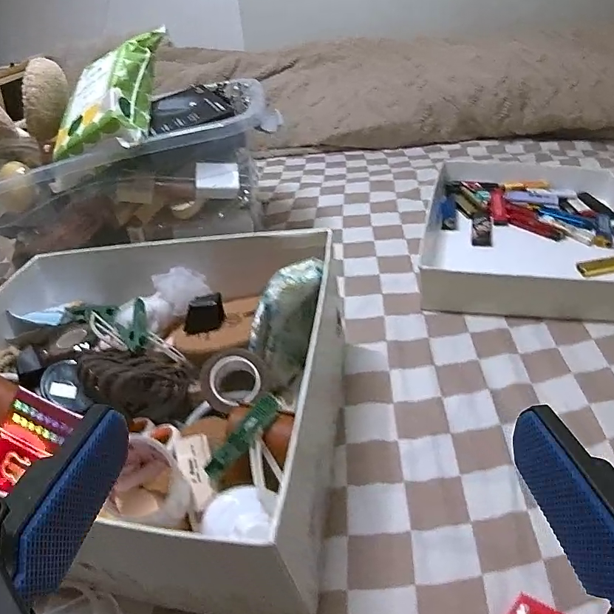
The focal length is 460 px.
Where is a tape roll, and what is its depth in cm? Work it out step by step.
Position in the image: (235, 377)
Opposite edges: (201, 392), (266, 364)
Span in pixels = sqrt((266 - 201)^2 + (392 - 364)^2) = 71 px
Physical span: about 4.2 cm
Distance = focal length * physical span / span in pixels = 460 * 4.2 / 71 = 27.2 cm
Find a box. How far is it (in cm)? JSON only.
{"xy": [165, 567], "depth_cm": 16.3}
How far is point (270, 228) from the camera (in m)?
0.627
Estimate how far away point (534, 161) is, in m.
0.738
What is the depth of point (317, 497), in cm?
22.4
